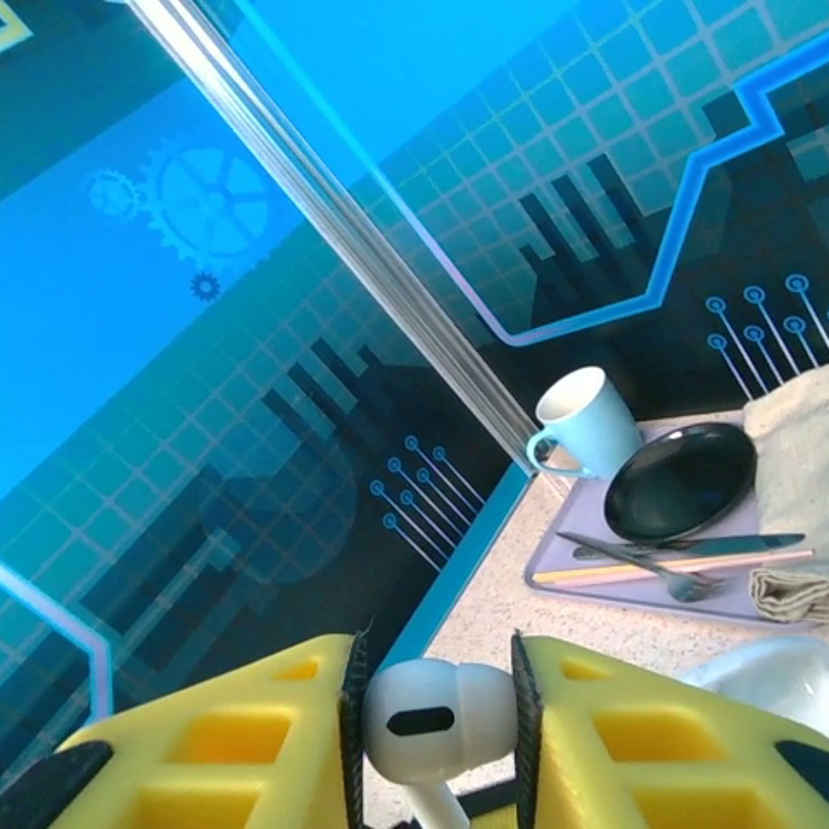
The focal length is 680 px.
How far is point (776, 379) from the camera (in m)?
0.64
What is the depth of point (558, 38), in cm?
52.5
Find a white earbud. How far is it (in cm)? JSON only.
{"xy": [439, 717], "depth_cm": 8.2}
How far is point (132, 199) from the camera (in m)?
0.68
